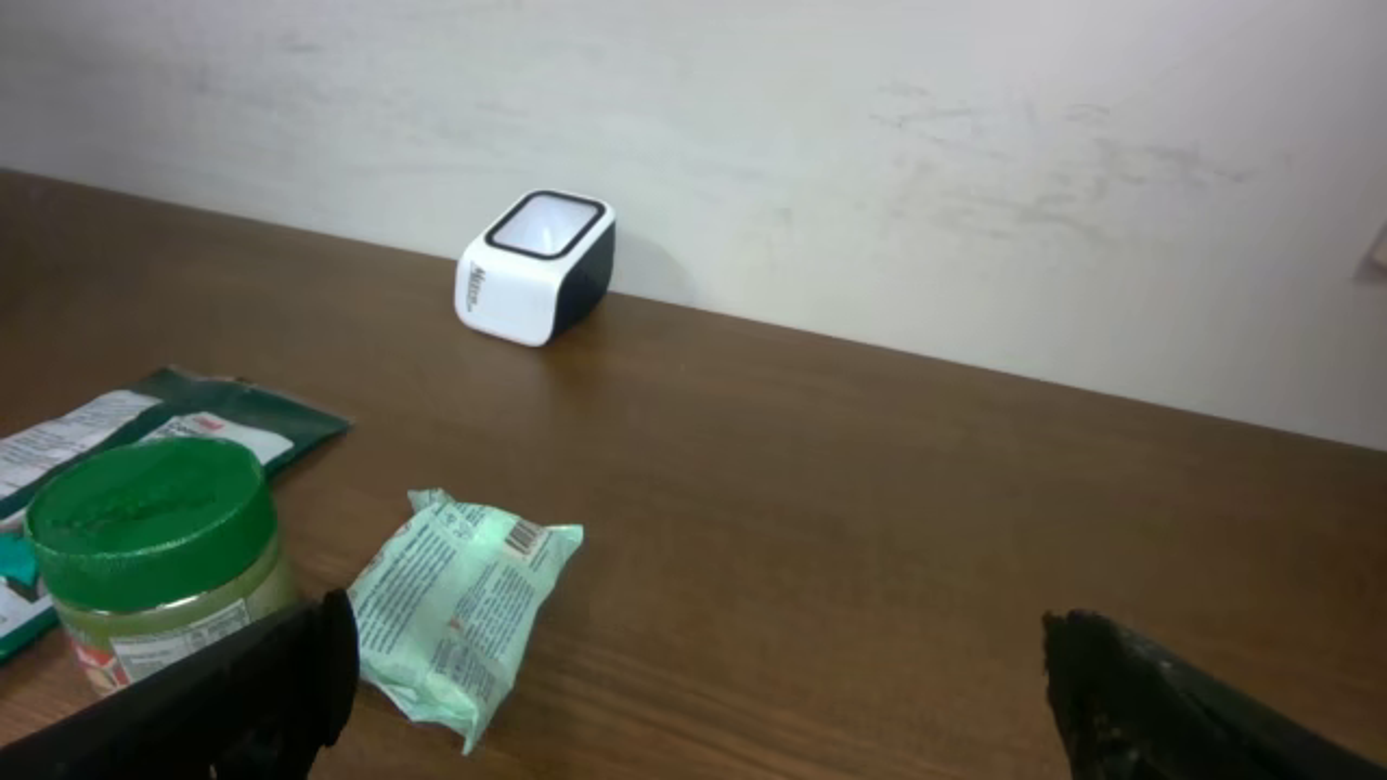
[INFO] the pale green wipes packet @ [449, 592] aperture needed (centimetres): 6.5
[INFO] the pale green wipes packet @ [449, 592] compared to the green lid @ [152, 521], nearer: green lid
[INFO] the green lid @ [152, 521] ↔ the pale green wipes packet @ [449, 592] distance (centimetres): 10.0
